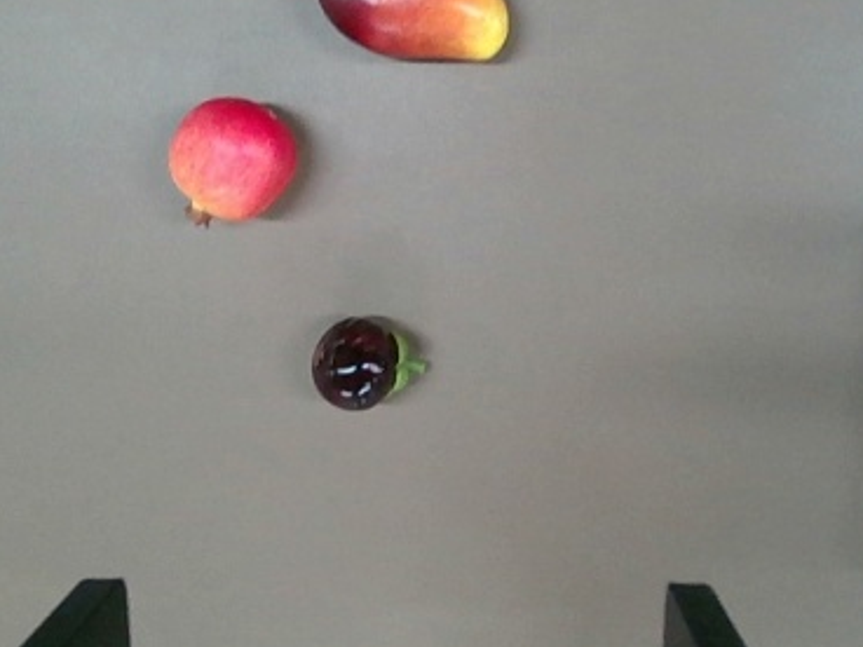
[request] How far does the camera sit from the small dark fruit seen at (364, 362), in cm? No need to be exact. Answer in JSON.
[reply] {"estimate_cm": 59}
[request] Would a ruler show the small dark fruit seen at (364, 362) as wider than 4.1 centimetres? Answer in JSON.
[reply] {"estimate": true}
